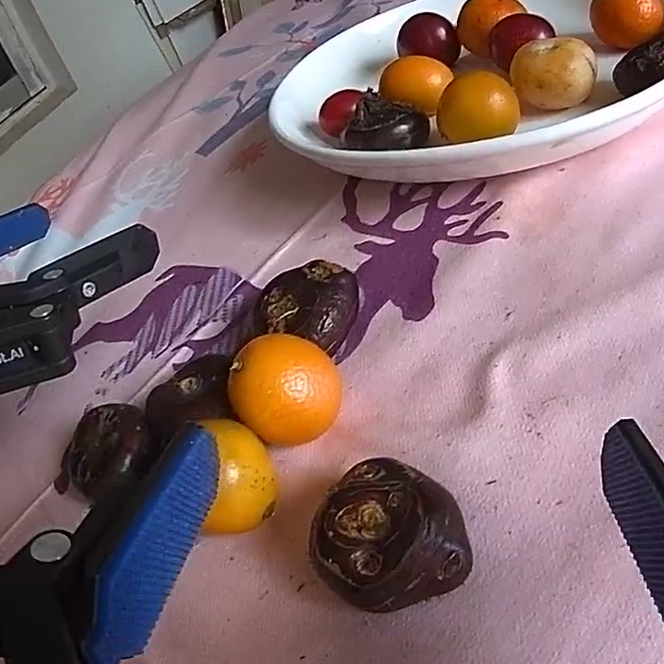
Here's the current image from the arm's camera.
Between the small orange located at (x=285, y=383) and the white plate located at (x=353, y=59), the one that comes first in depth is the small orange.
